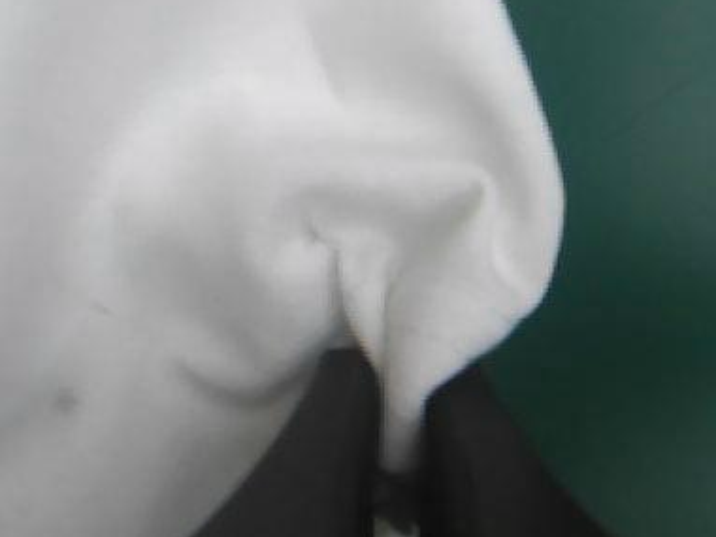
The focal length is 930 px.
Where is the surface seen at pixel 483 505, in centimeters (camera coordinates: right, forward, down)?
(1.1, 8.4, 2.1)

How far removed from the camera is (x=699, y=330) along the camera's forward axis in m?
0.115

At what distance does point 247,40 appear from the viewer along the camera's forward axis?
11.9 cm

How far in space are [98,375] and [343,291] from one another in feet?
0.125

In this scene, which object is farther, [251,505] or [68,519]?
[68,519]

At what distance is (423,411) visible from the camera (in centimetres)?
10.6

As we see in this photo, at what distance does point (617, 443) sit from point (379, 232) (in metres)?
0.040

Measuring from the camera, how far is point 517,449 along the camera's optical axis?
9.4 centimetres

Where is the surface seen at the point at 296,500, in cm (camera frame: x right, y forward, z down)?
(-0.5, 8.6, 2.0)

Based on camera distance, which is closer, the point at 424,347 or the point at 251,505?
the point at 251,505

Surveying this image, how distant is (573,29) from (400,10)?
2.1cm

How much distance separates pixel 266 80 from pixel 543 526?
0.215 feet

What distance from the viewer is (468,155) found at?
11.3 centimetres

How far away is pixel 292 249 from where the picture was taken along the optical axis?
12.1cm

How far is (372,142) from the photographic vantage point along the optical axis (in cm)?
11.6

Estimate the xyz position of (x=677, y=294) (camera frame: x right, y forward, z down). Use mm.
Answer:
(39, 113, 3)

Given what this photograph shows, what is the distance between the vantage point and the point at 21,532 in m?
0.139

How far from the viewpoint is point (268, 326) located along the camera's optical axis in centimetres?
12.4

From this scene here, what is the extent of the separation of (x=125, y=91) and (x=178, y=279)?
0.086ft

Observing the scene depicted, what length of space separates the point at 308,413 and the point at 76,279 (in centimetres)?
4.6
